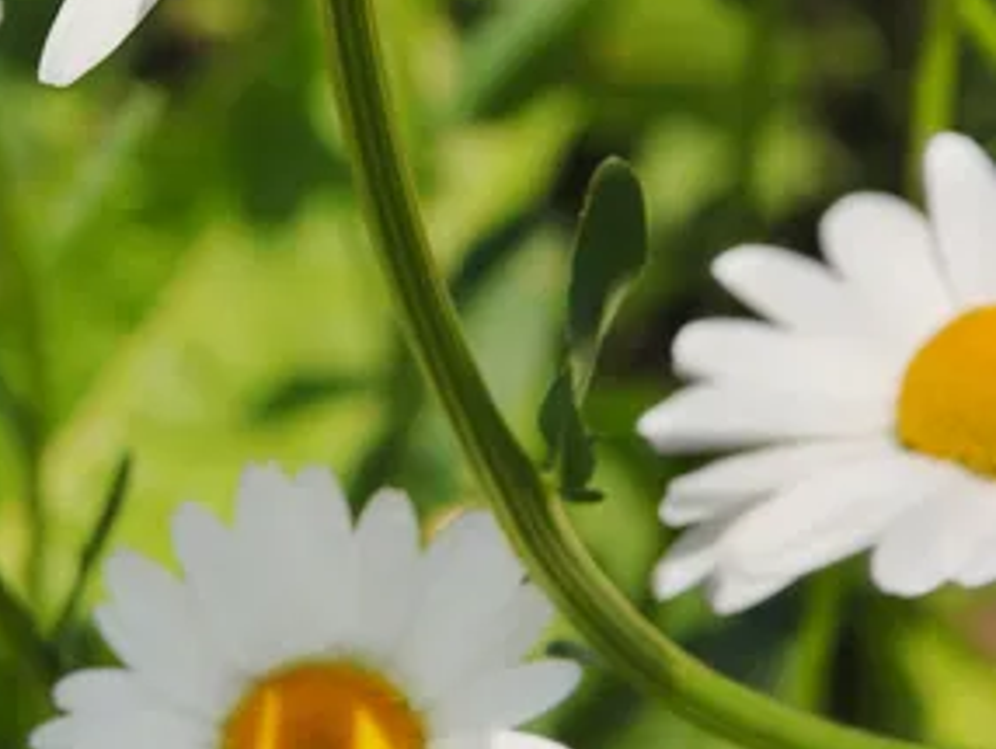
- the point at [962, 308] z-depth: 13 in
- the narrow green leaf located at [593, 315] depth value: 11 in
- the point at [130, 339] depth (from camera): 20 in
- distance camera to the point at [896, 235]: 13 in
- the point at [475, 548] depth estimate: 12 in
